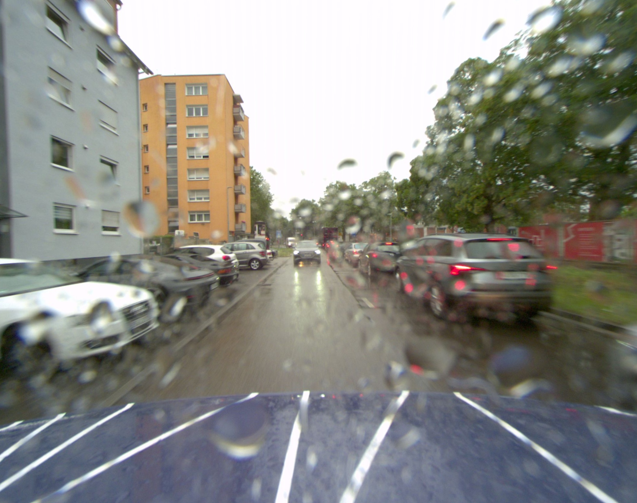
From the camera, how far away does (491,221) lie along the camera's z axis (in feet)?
72.3

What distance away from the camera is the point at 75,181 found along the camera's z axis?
12558 millimetres

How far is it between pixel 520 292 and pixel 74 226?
16.2 m

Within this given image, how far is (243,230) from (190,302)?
1445 inches

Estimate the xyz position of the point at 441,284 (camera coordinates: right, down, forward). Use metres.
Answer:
(2.12, 0.58, 5.23)

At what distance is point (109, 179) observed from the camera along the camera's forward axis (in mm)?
15301

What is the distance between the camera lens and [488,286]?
4.86 m

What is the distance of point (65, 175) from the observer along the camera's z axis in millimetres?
12044

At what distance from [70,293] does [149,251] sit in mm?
17507

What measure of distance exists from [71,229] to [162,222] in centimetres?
2675

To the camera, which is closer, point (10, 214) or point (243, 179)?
point (10, 214)

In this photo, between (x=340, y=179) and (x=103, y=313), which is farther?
(x=340, y=179)

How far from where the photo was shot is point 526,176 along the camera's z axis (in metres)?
14.3

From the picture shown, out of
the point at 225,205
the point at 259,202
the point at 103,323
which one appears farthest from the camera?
the point at 259,202

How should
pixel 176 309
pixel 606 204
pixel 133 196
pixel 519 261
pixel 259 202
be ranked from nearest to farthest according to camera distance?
pixel 519 261 → pixel 176 309 → pixel 606 204 → pixel 133 196 → pixel 259 202

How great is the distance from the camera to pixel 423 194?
764 inches

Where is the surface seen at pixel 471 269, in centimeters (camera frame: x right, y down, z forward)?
(247, 29, 488)

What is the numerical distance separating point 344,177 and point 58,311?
231 ft

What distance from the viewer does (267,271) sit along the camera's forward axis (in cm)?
1599

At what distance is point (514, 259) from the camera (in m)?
4.76

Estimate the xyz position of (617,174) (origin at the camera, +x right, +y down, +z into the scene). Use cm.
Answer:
(1204, -313, 1233)

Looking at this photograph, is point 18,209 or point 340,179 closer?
point 18,209

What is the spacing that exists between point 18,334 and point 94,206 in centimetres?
1326
